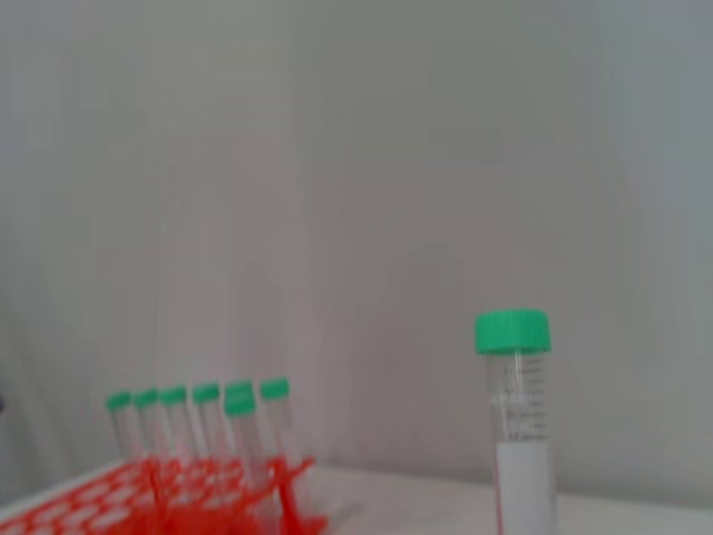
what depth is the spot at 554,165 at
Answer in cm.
42.6 cm.

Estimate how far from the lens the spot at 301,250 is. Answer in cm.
57.2 cm.

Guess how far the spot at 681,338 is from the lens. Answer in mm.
408 mm.

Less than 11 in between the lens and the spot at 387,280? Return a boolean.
False

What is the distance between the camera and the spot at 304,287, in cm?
57.8 cm.

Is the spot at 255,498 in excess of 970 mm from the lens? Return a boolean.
False

